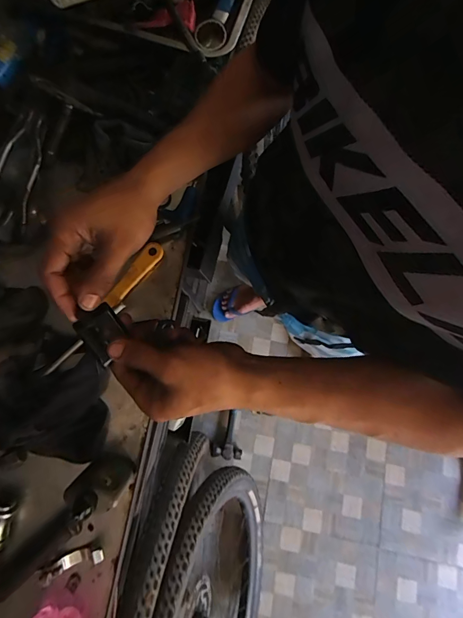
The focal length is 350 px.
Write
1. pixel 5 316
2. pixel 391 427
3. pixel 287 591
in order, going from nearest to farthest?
pixel 391 427
pixel 5 316
pixel 287 591

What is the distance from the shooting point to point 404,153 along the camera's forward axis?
187 mm

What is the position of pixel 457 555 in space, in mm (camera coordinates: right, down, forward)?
(717, 747, 1374)

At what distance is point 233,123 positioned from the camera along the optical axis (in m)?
0.356

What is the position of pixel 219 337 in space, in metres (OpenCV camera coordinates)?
(-0.052, 0.079, 1.404)

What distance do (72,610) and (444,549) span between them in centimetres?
128.7

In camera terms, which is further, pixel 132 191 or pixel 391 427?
pixel 391 427

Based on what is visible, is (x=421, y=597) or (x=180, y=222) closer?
(x=180, y=222)

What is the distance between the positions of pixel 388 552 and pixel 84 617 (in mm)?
1140

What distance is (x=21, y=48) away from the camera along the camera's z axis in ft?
1.620

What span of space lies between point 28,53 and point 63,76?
107 mm

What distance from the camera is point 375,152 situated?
20.2 cm

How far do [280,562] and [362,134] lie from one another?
4.694ft

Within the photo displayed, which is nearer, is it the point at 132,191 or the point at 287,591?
the point at 132,191

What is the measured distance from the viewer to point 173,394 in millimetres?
318

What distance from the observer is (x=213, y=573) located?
1188mm

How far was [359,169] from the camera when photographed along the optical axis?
21.9cm

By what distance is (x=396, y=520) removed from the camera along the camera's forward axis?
53.89 inches

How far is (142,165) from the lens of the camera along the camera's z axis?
30.0 centimetres

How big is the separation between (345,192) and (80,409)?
44.6 cm

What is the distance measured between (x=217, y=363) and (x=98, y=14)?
55.1 centimetres

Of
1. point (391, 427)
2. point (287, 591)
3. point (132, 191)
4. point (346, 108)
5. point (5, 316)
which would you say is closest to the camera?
point (346, 108)

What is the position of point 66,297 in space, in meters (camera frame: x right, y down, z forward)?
(-0.145, -0.016, 0.301)
